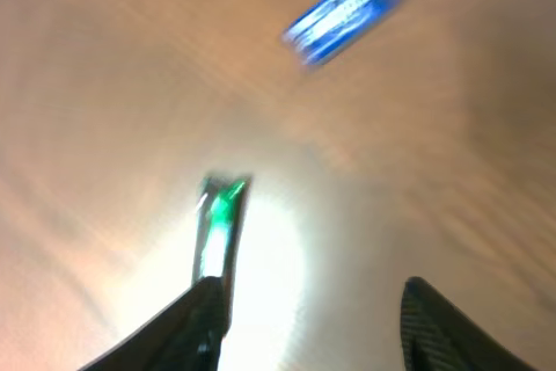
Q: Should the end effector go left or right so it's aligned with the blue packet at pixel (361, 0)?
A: Right, I think.
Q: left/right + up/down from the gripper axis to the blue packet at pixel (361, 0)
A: The gripper should go 4.3 cm right and 5.7 cm up.
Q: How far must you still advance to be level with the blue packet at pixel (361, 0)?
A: 26.5 cm along the approach axis.
